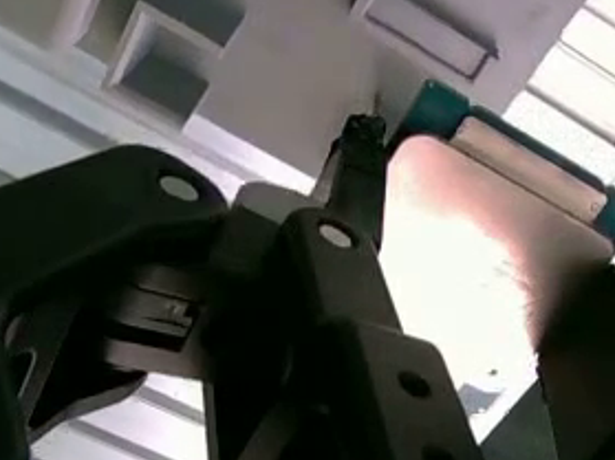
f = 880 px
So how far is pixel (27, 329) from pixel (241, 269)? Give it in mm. 27 mm
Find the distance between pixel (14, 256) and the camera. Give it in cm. 8.8 cm
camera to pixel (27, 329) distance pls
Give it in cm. 9.0 cm
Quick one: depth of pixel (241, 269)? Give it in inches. 4.2 in
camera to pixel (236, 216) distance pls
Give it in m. 0.115 m
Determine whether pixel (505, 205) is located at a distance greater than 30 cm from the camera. No
